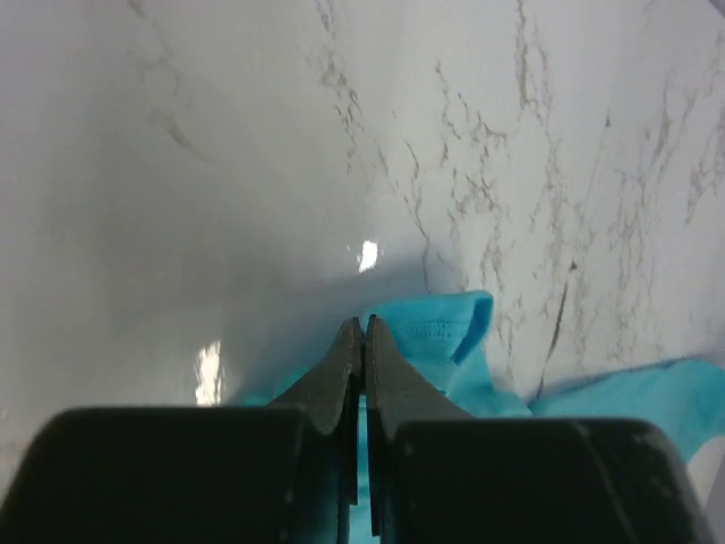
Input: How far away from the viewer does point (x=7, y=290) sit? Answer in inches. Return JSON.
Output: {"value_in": 4.4}
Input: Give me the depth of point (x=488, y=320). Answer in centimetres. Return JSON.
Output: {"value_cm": 18.8}
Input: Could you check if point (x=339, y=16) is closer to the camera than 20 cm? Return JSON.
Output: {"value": true}
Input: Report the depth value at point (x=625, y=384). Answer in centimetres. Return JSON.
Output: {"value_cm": 34.5}
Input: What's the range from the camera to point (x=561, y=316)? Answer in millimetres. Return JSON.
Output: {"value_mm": 268}
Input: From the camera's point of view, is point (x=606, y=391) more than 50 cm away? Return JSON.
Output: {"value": false}
